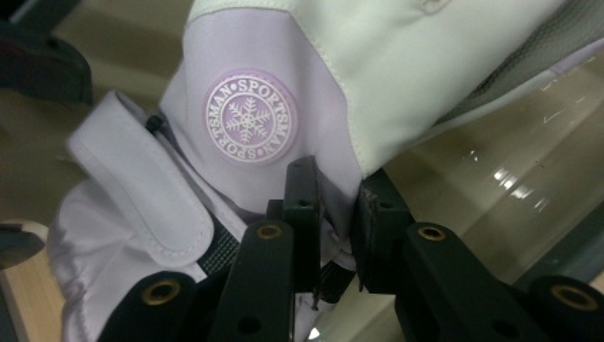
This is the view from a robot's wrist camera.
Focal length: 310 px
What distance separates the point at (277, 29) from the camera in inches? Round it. About 3 in
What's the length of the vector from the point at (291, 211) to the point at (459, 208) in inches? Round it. About 4 in
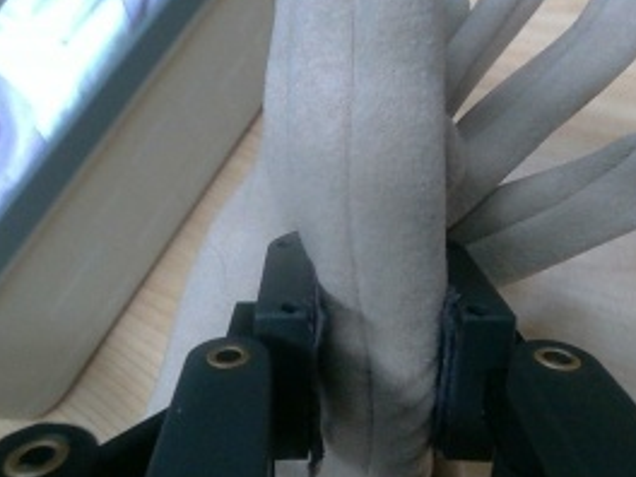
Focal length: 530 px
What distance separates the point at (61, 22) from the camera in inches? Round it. About 10 in
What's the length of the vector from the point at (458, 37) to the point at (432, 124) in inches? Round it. About 3 in
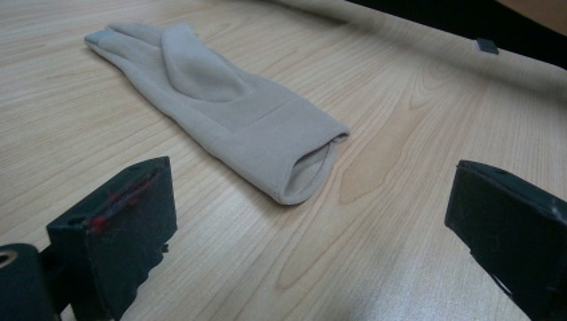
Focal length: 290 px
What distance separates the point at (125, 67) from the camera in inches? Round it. About 9 in
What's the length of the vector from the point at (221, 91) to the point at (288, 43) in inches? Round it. About 5 in
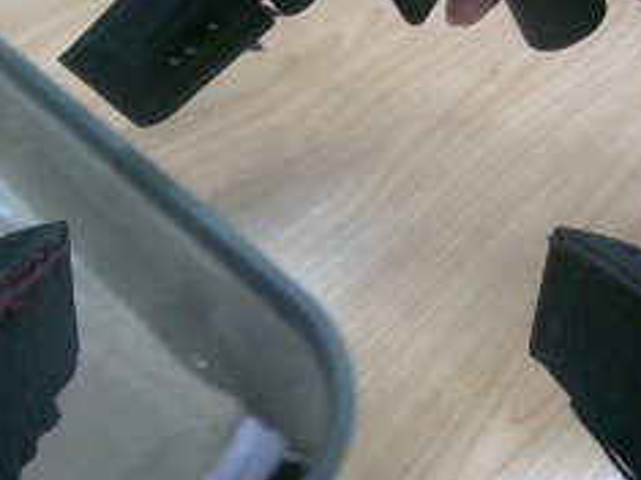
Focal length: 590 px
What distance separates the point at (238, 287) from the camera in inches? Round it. About 7 in
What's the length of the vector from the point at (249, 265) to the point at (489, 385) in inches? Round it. About 5 in
